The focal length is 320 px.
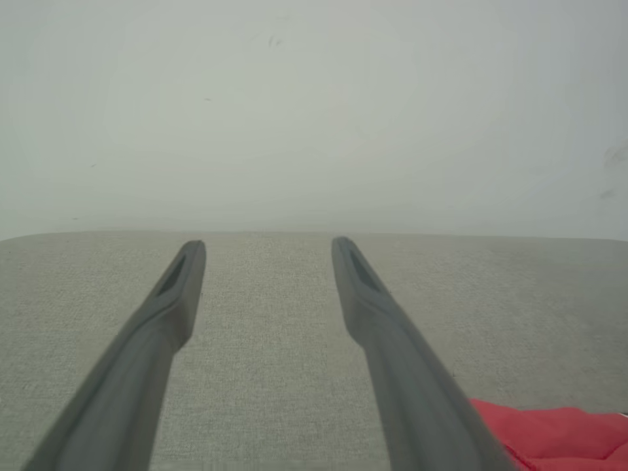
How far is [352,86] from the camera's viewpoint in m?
0.54

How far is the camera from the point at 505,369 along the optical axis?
28.3cm

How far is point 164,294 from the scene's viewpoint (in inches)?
3.10

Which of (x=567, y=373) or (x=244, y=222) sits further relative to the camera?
(x=244, y=222)

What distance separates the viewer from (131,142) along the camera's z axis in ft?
1.72

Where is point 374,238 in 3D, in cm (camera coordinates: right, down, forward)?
(8.8, 0.3, 48.2)

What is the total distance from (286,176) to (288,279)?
28.7cm

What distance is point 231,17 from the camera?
0.46 meters

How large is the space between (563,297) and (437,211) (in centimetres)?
33.0

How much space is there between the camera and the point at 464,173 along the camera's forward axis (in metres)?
0.66

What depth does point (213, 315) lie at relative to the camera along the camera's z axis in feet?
0.98

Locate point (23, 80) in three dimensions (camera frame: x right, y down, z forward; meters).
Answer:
(-0.467, -0.249, 0.451)

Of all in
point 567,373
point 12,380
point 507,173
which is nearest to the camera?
point 12,380

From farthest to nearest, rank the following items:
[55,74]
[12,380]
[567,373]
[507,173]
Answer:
1. [507,173]
2. [55,74]
3. [567,373]
4. [12,380]

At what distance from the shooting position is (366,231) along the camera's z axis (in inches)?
26.96

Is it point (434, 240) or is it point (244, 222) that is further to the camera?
point (244, 222)

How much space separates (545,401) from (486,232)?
0.53m

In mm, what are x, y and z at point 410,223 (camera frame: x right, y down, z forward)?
(201, -27, 693)

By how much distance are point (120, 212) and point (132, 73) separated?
0.26 m

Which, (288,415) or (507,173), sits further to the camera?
(507,173)

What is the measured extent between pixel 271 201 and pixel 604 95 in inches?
25.97

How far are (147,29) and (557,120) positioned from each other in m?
0.74

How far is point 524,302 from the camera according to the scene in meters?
0.36
